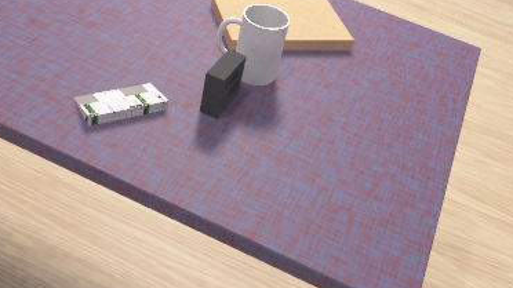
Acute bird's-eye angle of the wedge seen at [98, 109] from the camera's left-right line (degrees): 30
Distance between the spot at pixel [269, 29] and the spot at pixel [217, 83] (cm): 13.1
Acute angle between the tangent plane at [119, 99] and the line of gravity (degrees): 75
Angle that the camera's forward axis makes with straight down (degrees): 48
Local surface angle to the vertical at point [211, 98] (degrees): 0
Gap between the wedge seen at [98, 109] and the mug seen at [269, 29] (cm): 13.2
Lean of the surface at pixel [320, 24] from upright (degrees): 90
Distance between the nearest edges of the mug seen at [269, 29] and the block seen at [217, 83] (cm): 3.4
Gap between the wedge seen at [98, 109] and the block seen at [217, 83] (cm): 4.9
